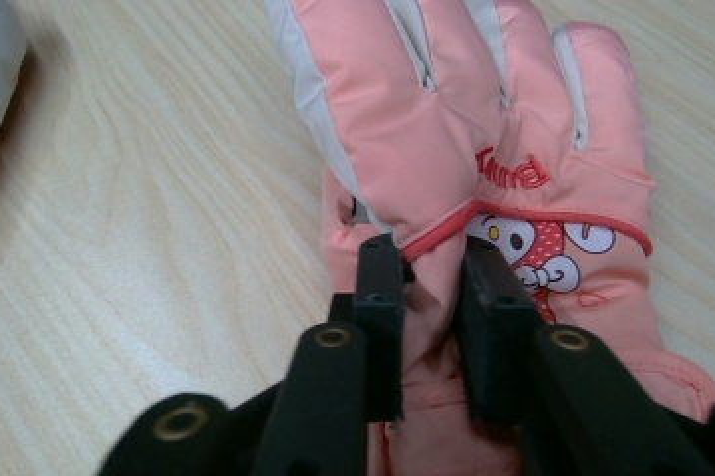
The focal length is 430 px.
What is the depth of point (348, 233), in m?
0.109
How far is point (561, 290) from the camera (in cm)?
10.6
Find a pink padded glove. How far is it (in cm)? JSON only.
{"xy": [471, 116], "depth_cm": 10.1}
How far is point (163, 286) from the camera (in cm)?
13.8
